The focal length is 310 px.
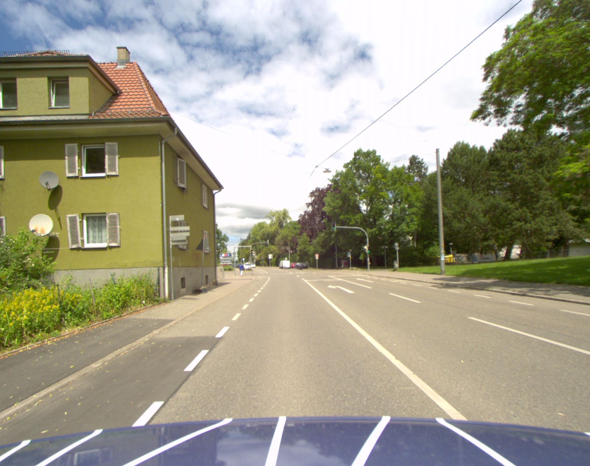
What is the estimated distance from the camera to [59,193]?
1164 cm

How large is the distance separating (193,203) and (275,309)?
8.41 metres

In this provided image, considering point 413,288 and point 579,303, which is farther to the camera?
point 413,288

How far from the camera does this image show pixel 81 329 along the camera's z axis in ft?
22.3

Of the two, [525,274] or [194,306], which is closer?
[194,306]

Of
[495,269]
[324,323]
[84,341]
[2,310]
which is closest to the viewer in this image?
[2,310]

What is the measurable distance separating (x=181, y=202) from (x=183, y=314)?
621cm

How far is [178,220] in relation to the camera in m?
11.9

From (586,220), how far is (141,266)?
2531 inches

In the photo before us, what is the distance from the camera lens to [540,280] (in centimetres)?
1592

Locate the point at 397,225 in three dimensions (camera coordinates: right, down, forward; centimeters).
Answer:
(1442, -95, 4437)

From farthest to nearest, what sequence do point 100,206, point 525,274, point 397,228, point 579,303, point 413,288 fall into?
point 397,228
point 525,274
point 413,288
point 100,206
point 579,303

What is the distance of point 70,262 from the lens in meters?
11.4

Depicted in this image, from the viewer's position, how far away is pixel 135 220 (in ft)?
38.2

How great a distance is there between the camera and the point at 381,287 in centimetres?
1761

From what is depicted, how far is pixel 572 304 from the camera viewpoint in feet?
32.8

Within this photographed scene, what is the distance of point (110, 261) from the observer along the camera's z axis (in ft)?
37.5

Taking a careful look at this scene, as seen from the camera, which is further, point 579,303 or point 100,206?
point 100,206

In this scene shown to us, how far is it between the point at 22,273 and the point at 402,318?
10.7 metres

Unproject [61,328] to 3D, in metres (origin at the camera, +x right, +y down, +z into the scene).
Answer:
(-5.38, 2.19, 6.64)

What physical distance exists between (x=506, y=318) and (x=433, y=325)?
2.45 metres

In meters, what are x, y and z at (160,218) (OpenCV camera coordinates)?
(-5.18, -0.53, 11.68)

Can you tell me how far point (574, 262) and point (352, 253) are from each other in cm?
3083
